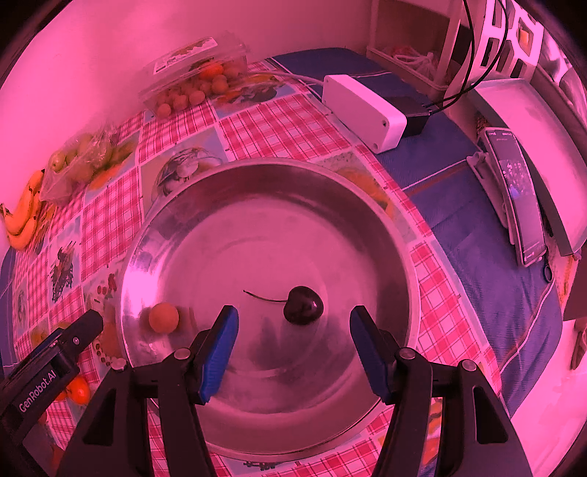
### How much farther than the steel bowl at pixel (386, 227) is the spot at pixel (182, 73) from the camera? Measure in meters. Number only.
0.056

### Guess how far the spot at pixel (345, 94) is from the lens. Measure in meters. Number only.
0.200

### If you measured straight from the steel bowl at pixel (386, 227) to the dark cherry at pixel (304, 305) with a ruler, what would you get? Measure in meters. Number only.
0.079

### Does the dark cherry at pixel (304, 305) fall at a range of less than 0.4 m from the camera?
Yep

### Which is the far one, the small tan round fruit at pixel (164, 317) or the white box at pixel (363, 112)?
white box

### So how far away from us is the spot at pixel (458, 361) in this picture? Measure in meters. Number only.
0.136

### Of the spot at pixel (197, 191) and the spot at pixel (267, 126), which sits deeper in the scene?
spot at pixel (267, 126)

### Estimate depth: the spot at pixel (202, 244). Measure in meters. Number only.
0.190

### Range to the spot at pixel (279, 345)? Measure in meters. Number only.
0.159

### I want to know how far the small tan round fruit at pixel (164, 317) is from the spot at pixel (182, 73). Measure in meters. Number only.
0.302

